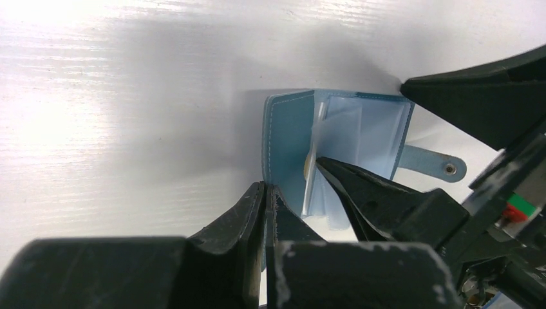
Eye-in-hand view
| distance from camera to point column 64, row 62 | 13cm |
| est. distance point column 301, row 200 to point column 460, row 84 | 13cm |
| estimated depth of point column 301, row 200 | 21cm |
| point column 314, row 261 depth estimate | 3cm |
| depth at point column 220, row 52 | 16cm |
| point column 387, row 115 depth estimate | 22cm |
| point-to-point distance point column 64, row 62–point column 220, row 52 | 8cm |
